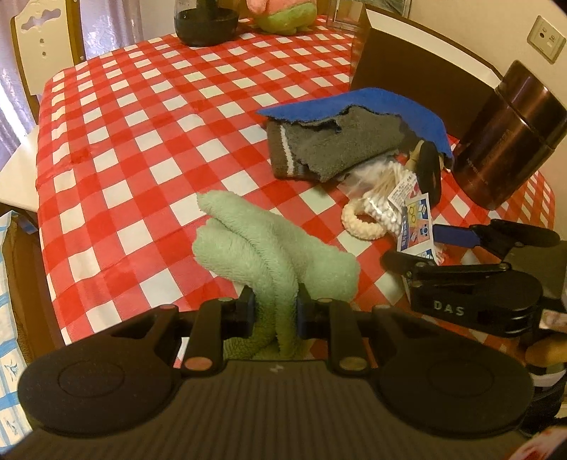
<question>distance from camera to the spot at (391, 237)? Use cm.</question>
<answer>Roughly 24.6cm.</answer>
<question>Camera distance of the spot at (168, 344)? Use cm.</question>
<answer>About 7.5cm.</answer>
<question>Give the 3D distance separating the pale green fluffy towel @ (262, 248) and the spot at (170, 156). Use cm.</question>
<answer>About 18.5cm.</answer>
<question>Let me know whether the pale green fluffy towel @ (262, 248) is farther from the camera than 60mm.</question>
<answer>Yes</answer>
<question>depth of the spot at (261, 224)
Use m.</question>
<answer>Its depth is about 0.140m.</answer>
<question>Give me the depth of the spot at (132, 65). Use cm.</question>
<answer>Close to 35.4cm.</answer>
